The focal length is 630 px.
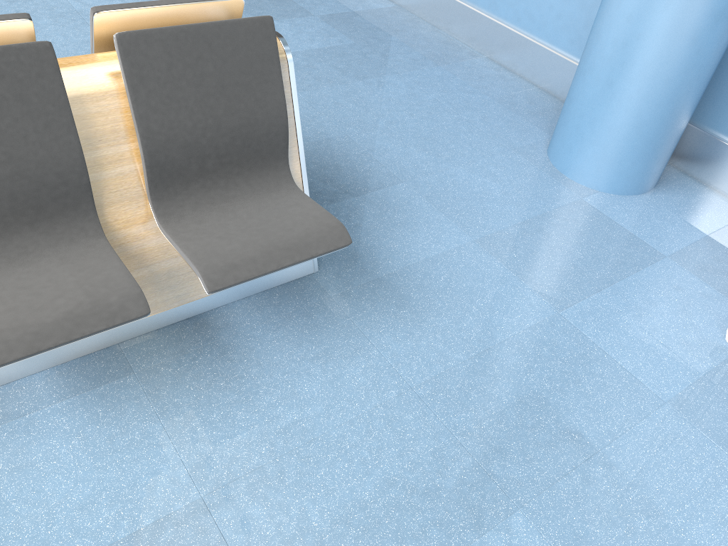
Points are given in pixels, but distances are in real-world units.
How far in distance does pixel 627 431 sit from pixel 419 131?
1.94 m

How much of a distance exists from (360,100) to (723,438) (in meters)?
2.45

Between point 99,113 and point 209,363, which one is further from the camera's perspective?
point 209,363

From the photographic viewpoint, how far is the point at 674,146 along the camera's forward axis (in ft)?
10.1

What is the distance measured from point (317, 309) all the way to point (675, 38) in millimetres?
1887

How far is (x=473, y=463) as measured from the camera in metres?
1.89

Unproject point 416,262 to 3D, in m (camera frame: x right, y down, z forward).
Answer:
(0.21, -0.04, 2.56)

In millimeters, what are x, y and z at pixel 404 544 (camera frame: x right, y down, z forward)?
(109, 722, 1675)

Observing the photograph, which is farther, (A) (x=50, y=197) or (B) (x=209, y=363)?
(B) (x=209, y=363)

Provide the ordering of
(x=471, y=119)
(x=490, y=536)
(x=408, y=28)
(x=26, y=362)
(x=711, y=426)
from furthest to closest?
1. (x=408, y=28)
2. (x=471, y=119)
3. (x=711, y=426)
4. (x=26, y=362)
5. (x=490, y=536)

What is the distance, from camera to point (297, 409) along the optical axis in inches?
76.9

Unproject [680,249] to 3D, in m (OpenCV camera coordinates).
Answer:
(1.44, -0.11, 2.87)

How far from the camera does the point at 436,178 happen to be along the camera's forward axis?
3.06 meters

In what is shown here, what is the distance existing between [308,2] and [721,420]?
3902mm

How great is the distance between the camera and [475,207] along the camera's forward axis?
9.57 feet

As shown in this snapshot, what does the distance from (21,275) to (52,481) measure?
0.56 metres

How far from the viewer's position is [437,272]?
2.53m

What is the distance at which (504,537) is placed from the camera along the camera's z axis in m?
1.73

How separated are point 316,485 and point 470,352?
2.48 feet

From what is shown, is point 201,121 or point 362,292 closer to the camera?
point 201,121

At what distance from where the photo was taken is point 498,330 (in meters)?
2.33

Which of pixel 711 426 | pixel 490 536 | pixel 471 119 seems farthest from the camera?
pixel 471 119

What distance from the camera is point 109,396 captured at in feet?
6.24
